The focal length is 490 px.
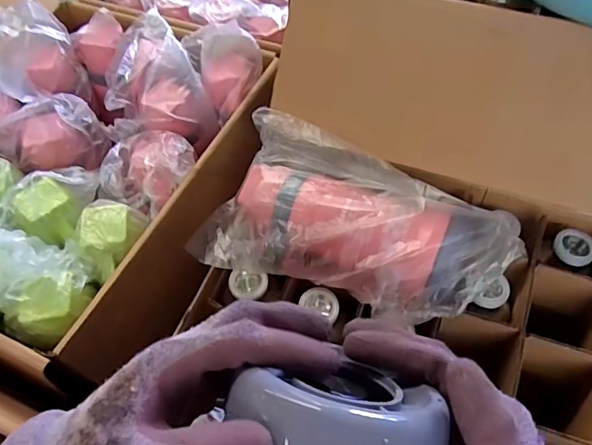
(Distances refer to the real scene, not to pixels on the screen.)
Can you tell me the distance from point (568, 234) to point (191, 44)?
0.659 meters

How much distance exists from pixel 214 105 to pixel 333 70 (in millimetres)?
220

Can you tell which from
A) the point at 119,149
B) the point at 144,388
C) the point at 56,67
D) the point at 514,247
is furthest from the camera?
the point at 56,67

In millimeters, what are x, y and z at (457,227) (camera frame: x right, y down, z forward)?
(190, 5, 575)

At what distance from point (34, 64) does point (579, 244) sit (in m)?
0.906

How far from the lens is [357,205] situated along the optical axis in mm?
604

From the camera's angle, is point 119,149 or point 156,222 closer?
point 156,222

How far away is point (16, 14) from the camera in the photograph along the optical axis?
73.8cm

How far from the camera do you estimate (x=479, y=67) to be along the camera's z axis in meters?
0.674

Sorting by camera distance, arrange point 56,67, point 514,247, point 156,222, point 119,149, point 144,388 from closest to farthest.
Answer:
point 144,388 → point 514,247 → point 156,222 → point 119,149 → point 56,67

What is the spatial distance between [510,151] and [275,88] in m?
0.346

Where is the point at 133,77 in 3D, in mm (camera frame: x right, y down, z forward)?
(-270, -241, 809)

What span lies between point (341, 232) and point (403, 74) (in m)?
0.266

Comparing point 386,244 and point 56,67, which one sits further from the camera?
point 56,67

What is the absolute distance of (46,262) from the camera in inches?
23.52

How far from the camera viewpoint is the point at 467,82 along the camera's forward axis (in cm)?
68.6

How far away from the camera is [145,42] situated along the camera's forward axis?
0.849m

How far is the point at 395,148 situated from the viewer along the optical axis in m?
0.737

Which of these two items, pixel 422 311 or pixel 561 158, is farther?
pixel 561 158

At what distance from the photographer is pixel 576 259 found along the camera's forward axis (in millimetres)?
669

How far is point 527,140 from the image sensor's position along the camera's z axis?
0.678m

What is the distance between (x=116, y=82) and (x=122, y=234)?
0.294 m

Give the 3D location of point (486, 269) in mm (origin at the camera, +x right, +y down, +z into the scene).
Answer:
(205, 51, 526)
